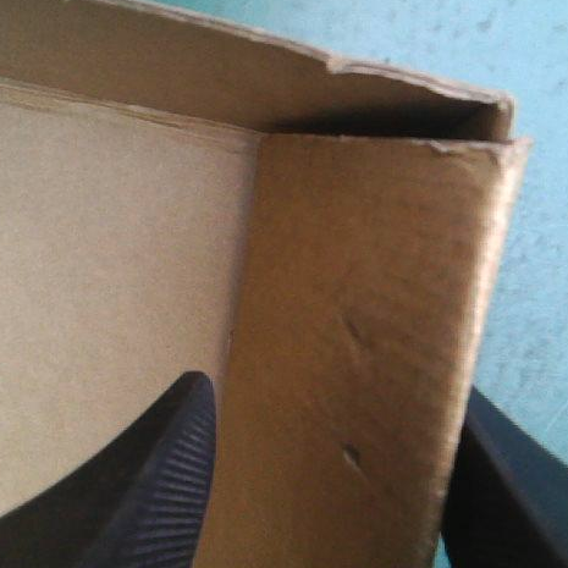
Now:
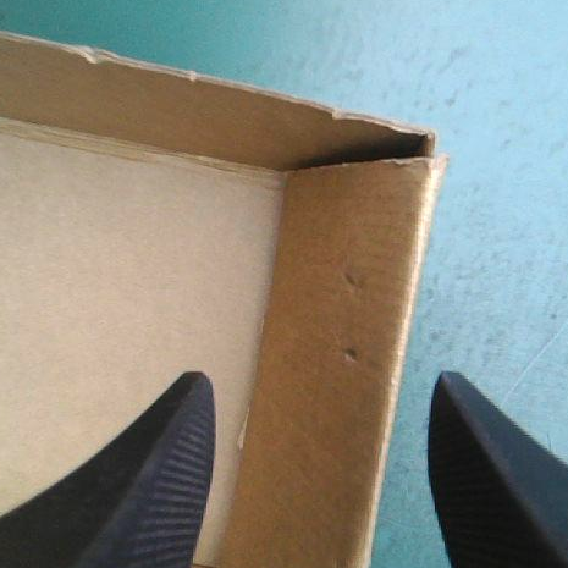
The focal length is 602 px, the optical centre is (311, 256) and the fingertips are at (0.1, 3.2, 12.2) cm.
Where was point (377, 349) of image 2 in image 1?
[399, 471]
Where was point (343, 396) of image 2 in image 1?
[342, 522]
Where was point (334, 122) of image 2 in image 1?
[329, 76]
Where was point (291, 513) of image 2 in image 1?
out of view
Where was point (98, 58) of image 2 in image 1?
out of view
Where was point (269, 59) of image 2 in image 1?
out of view
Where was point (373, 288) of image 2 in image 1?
[391, 360]
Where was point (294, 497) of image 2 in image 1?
out of view
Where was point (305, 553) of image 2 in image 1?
out of view
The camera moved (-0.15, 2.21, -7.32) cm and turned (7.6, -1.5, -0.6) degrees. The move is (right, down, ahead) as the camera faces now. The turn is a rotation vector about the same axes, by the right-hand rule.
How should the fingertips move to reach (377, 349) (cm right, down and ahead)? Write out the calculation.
In image 1: (399, 471)
Lens distortion: small
Without the rotation = (399, 471) rotated by (-7.6, 1.5, 0.6) degrees = (418, 568)
Shift in y = 568 - 349 = 219 px
Pixels from centre = 568 - 256 = 312 px
Depth = (focal length * move down - pixels from centre * move ahead) / shift = (602 * 2.21 - 312 * (-7.32)) / 219 = (1330.42 - (-2283.84)) / 219 = 3614.26 / 219 = 16.5 cm
Right of the camera = (x - centre x) * depth / focal length = (377 - 311) * 16.5 / 602 = 1.8 cm
Down from the camera = (y - centre y) * depth / focal length = (349 - 256) * 16.5 / 602 = 2.5 cm
Offset = (right, down, depth) - fingertips = (1.8, 2.5, 16.5) - (0.1, 3.2, 12.2) = (1.7, -0.7, 4.3) cm
Between the fingers? no
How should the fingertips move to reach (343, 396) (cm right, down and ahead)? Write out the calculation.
In image 1: (342, 522)
Lens distortion: small
Without the rotation = (342, 522) rotated by (-7.6, 1.5, 0.6) degrees = (357, 625)
Shift in y = 625 - 396 = 229 px
Pixels from centre = 625 - 256 = 369 px
Depth = (focal length * move down - pixels from centre * move ahead) / shift = (602 * 2.21 - 369 * (-7.32)) / 229 = (1330.42 - (-2701.08)) / 229 = 4031.5 / 229 = 17.6 cm
Right of the camera = (x - centre x) * depth / focal length = (343 - 311) * 17.6 / 602 = 0.9 cm
Down from the camera = (y - centre y) * depth / focal length = (396 - 256) * 17.6 / 602 = 4.1 cm
Offset = (right, down, depth) - fingertips = (0.9, 4.1, 17.6) - (0.1, 3.2, 12.2) = (0.8, 0.9, 5.4) cm
Between the fingers? no
